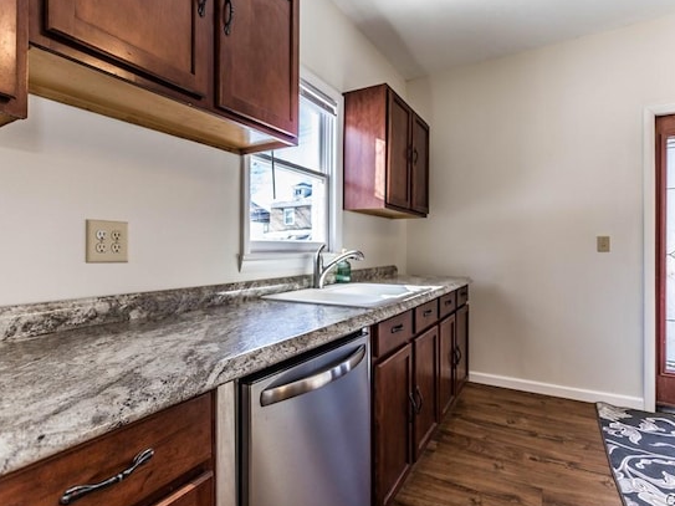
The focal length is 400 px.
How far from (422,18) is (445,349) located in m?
2.00

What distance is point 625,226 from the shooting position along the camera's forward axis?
2.69 metres

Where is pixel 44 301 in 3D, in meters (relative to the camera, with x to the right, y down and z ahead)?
(-0.74, 0.12, 0.98)

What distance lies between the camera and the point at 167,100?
1.04m

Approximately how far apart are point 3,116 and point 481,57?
10.2 feet

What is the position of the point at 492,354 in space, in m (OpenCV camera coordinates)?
(1.17, 0.77, 3.10)

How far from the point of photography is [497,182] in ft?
10.1

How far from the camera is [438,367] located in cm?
217

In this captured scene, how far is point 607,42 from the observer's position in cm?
276

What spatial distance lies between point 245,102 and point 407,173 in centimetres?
164

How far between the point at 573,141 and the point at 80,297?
306 cm

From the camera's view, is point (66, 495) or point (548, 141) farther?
point (548, 141)

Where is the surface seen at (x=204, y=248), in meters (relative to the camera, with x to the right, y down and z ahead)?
(-0.49, -0.02, 1.46)

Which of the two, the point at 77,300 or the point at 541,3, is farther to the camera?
the point at 541,3

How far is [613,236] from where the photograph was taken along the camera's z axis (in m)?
2.72

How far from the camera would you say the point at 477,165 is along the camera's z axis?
3.13 meters

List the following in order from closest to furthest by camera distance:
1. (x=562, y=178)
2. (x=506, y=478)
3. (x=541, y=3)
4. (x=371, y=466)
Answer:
(x=371, y=466), (x=506, y=478), (x=541, y=3), (x=562, y=178)

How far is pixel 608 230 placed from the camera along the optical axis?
274cm

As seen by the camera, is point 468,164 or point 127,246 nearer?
point 127,246

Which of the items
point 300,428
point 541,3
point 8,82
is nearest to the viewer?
point 8,82

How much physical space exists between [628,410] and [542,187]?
60.7 inches

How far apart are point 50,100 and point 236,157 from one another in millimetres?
697

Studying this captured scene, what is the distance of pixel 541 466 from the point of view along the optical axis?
77.7 inches
